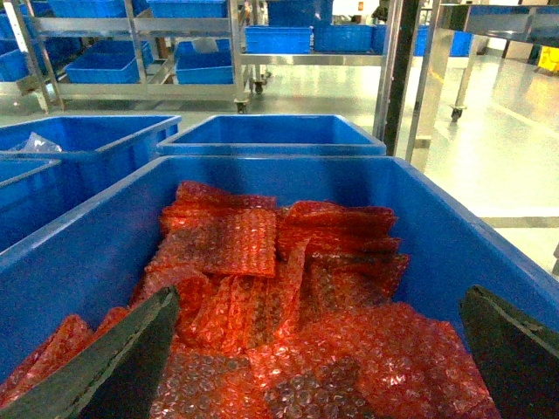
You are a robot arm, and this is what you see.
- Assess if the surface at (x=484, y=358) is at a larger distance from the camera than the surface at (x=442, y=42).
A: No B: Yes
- A
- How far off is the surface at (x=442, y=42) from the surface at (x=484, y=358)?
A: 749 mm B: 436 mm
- A
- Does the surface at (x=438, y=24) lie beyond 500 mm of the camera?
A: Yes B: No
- A
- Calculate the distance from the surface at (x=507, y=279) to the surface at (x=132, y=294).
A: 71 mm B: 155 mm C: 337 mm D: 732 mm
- C
